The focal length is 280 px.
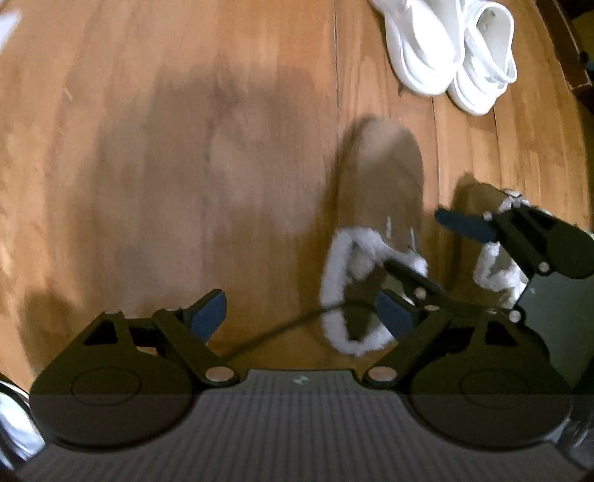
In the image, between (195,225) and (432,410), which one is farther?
(195,225)

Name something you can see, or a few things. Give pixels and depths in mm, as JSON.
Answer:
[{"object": "wooden floor", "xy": [185, 148], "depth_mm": 260}]

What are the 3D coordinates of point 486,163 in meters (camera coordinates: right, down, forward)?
(0.281, -0.103, 0.343)

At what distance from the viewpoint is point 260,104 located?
0.273m

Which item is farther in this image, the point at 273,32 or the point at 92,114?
the point at 273,32

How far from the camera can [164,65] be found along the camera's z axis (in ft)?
0.799

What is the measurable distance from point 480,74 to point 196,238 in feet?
1.342

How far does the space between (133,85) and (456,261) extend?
0.467 metres

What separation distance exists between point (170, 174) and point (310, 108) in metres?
0.166

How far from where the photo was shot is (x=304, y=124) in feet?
0.936

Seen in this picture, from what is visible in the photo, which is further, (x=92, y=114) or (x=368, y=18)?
(x=368, y=18)

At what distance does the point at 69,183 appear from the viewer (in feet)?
0.750

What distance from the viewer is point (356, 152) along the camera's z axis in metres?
0.291

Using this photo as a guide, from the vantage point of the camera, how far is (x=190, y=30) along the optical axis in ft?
0.804

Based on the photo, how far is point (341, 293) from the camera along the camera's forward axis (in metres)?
0.264

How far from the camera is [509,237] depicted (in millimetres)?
175

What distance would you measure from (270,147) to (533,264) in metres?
0.263

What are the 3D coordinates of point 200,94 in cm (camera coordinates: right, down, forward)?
(-10.9, -14.7, 25.8)
